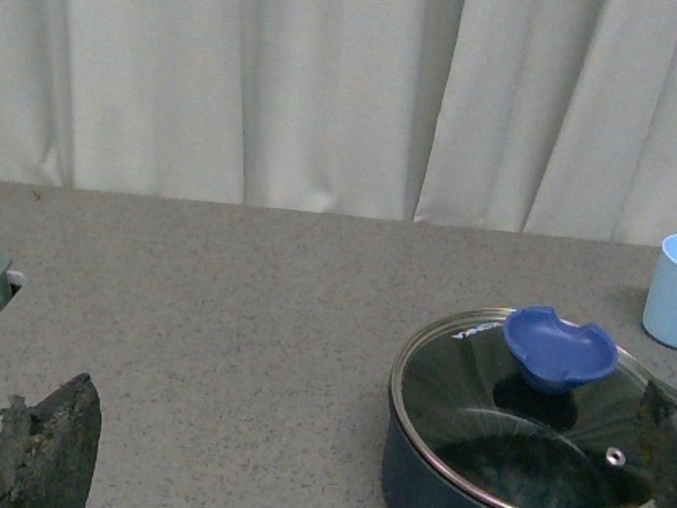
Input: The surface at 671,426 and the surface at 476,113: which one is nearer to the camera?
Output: Looks like the surface at 671,426.
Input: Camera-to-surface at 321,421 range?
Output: The camera is 46.1 centimetres from the surface at 321,421.
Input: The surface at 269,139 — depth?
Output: Around 70.8 centimetres.
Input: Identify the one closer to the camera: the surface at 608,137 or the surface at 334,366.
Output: Pretty sure it's the surface at 334,366.
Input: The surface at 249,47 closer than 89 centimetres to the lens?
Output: yes
